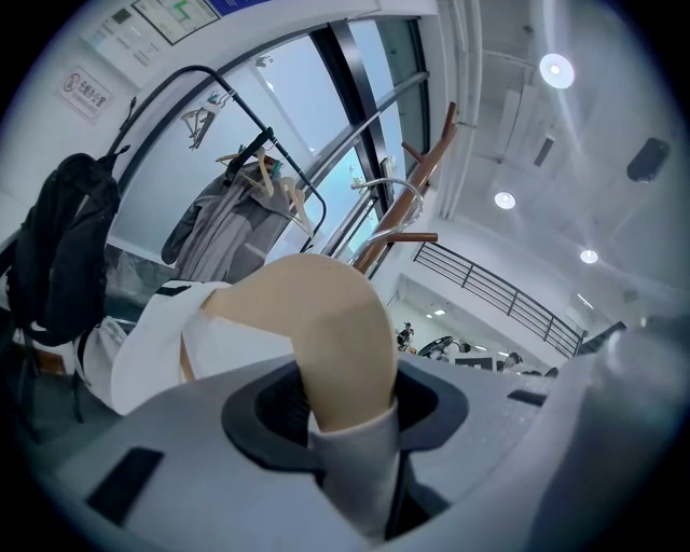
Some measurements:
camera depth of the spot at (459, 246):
4.23 m.
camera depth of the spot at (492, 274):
3.67 m.
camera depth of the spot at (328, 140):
1.16 m.
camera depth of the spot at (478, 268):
3.88 m.
